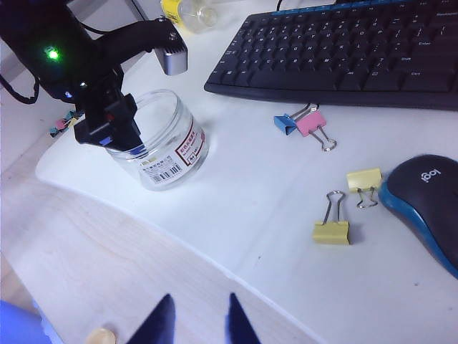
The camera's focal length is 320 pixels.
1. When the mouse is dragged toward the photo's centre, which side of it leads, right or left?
left
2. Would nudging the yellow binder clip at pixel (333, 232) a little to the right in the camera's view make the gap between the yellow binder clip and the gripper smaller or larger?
larger
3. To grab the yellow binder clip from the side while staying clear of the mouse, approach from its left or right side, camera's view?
left
